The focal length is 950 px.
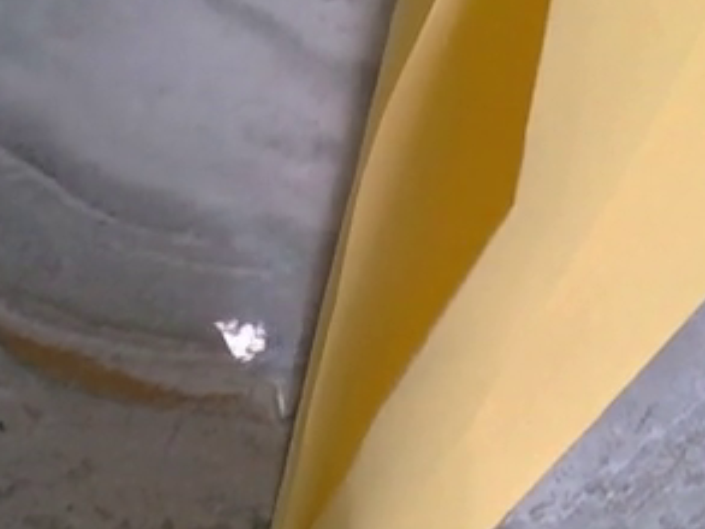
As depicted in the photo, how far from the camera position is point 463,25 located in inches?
3.08

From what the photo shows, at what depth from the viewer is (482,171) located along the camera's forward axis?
3.34 inches

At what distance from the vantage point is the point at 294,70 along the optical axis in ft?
0.24

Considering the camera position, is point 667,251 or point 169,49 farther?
point 667,251

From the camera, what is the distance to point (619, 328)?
0.11m

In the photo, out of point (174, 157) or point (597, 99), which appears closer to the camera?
point (174, 157)

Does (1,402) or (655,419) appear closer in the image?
(1,402)

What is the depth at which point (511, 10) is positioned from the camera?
8.1cm

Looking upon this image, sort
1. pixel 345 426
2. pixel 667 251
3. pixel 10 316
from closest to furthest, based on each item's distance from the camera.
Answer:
pixel 10 316 → pixel 345 426 → pixel 667 251

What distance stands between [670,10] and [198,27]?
51 millimetres

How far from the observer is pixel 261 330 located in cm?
7.8

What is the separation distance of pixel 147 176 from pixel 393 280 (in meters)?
0.03

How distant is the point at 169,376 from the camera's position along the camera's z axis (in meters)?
0.07

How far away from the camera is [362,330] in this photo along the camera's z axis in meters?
0.08

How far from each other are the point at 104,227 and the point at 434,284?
3.2 centimetres

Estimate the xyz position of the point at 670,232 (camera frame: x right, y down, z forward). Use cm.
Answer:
(3.5, -0.4, 10.6)

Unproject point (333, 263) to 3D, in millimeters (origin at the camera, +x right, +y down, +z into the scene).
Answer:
(-2, 0, 80)

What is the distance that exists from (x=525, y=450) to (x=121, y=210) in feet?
0.18

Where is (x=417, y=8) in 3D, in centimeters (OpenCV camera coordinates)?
(0.5, -2.0, 7.6)

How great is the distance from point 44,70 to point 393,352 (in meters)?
0.04

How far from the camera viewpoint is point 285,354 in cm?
8.0

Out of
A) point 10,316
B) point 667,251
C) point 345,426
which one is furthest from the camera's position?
point 667,251
